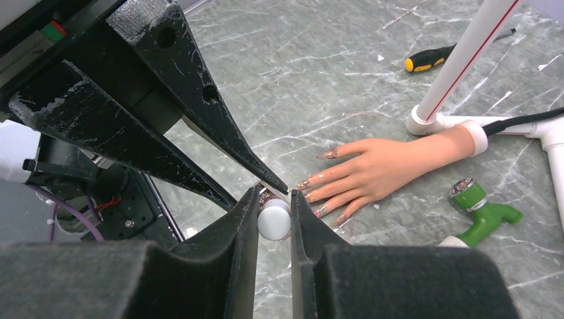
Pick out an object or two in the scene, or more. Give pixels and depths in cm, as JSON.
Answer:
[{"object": "green tap fitting", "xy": [481, 209], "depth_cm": 37.4}]

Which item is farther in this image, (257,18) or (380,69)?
(257,18)

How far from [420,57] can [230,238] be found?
48.0 cm

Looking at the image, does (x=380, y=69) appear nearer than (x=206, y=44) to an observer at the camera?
Yes

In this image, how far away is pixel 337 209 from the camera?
420 mm

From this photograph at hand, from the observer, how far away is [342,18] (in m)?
0.538

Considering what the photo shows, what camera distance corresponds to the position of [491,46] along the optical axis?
48.3cm

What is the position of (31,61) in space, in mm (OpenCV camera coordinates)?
(-76, -29, 84)

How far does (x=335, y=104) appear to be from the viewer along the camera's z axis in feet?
1.571

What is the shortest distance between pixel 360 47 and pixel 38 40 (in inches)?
19.66

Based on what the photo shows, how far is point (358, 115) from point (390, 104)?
5.5 centimetres

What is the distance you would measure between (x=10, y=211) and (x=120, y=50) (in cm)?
56.3

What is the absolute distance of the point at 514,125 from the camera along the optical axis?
1.279 feet

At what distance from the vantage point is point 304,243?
3.4cm

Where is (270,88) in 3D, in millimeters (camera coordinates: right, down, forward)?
(-29, -122, 503)

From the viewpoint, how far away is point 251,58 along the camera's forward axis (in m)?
0.530

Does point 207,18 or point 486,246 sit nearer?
point 486,246

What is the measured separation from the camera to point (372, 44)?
0.511 m
